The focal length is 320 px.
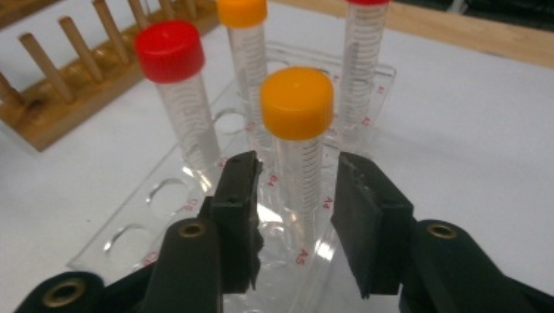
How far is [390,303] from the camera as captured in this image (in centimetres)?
16.5

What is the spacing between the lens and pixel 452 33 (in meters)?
0.351

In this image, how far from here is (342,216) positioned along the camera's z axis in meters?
0.096

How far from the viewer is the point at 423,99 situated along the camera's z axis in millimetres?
260

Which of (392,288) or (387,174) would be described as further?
(387,174)

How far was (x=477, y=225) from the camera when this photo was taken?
0.623 ft

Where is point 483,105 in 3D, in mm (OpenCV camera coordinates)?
(159, -39, 252)

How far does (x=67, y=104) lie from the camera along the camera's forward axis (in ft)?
0.859

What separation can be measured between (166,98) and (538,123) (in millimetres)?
259

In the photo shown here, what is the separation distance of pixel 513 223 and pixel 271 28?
0.899 feet

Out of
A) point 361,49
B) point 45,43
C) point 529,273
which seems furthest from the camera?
point 45,43

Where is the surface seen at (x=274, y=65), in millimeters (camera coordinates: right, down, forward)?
(-2, -53, 187)

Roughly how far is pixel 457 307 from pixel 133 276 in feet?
0.197

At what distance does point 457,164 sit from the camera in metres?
0.218

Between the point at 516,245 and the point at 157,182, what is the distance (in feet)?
0.634

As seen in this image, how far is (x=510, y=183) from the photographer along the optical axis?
8.13 inches

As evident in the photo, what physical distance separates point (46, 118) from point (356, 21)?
25.0 centimetres

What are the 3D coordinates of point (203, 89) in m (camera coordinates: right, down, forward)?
(-0.026, -0.024, 0.113)

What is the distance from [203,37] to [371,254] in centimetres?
32.1

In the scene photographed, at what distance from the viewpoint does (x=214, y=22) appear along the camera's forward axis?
34.9 centimetres

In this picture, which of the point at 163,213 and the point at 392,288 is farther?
the point at 163,213

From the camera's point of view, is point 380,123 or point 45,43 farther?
point 45,43

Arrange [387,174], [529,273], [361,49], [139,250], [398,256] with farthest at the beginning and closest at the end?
[387,174]
[529,273]
[361,49]
[139,250]
[398,256]
